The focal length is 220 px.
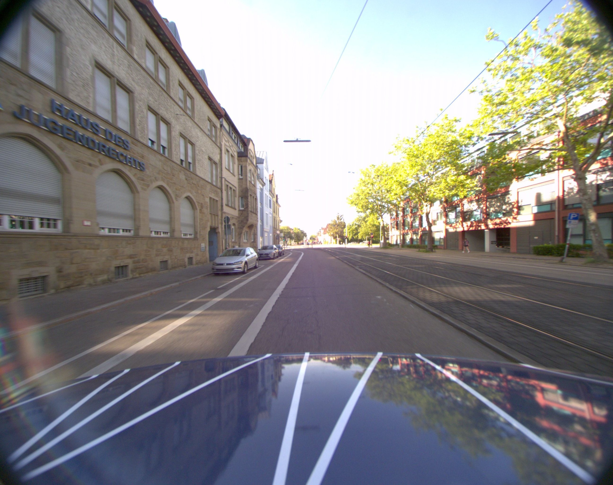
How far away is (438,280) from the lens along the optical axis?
25.8 feet

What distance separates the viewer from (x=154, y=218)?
11.6 m

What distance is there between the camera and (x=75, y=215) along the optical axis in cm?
744

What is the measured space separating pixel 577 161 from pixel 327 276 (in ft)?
63.0

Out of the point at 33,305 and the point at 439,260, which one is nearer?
the point at 33,305

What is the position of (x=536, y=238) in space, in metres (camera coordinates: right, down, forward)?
(20.94, -0.62, 19.73)

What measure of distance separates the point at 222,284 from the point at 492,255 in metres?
23.3

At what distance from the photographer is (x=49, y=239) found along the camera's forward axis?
6.65m

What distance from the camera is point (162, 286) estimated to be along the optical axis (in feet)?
28.7

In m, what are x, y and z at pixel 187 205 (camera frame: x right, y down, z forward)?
(-7.93, -2.61, 14.17)

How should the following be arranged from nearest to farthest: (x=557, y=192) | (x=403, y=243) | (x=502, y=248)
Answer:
(x=557, y=192) < (x=502, y=248) < (x=403, y=243)

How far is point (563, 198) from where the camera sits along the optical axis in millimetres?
17554

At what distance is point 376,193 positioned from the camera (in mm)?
44034

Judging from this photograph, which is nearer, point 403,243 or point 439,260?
point 439,260

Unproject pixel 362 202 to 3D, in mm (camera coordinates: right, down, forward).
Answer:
(10430, -8021, 40904)

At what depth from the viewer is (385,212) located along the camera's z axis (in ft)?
154

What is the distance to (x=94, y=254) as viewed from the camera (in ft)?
26.5

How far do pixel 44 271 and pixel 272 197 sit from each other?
39.2 meters

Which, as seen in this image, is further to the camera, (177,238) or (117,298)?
(177,238)

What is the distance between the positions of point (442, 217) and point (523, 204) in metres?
14.2

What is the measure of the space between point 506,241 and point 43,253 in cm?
4297

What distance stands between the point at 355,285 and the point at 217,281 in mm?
6373

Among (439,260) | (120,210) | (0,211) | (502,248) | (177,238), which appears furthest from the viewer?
(502,248)
